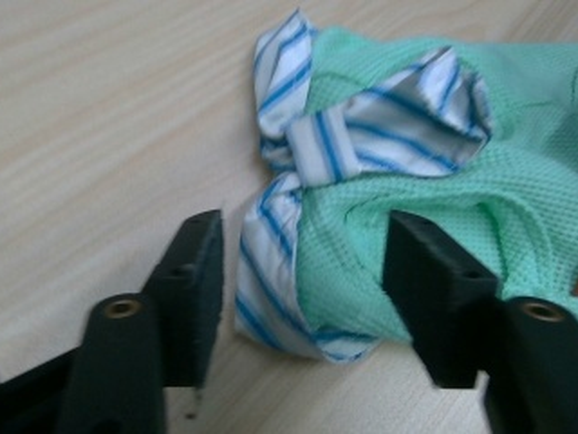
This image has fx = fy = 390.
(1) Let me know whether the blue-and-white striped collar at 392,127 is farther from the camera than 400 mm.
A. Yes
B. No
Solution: B
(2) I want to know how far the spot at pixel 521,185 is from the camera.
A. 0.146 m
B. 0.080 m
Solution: A
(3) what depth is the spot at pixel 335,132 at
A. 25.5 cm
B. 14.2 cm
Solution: B
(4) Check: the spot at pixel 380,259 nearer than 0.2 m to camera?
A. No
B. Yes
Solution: B
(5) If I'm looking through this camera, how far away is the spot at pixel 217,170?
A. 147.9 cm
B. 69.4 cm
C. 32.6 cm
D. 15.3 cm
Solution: D
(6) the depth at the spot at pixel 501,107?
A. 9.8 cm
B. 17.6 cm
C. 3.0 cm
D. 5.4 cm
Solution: B
